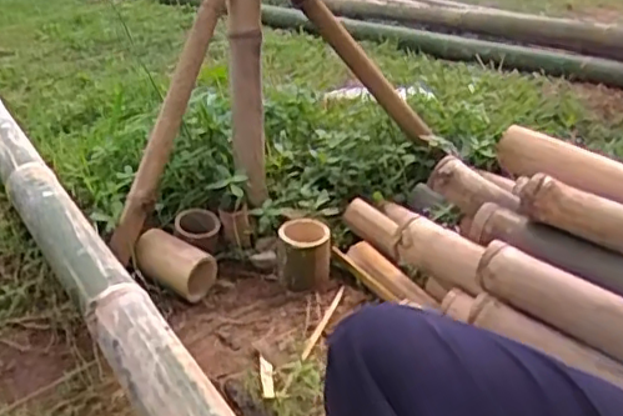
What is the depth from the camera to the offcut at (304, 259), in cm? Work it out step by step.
Edges: (304, 217), (304, 291)
Physical size across the view ≈ 12.0 cm
Apparent size = 291 − 217 = 74 px
Focal length ≈ 710 px
Depth = focal length × physical size / apparent size = 710 × 12.0 / 74 = 115.1 cm
